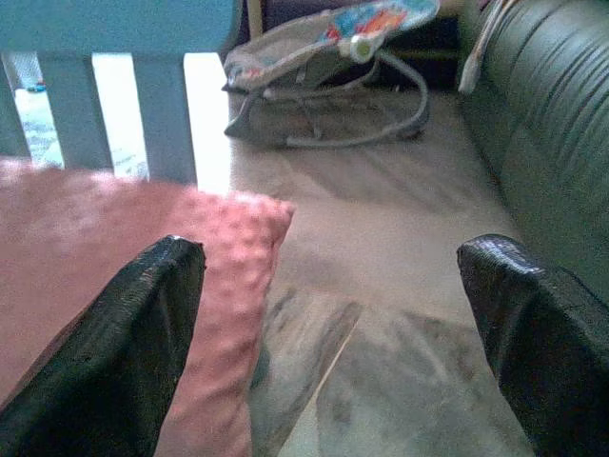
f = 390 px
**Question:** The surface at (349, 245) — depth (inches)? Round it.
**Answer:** 33

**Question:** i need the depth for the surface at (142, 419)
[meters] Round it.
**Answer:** 0.07

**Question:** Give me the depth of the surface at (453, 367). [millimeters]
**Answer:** 619

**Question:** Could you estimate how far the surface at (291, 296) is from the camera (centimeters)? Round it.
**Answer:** 74

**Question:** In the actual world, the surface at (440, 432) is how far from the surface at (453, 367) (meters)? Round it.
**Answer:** 0.11

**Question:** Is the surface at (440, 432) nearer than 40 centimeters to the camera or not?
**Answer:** No

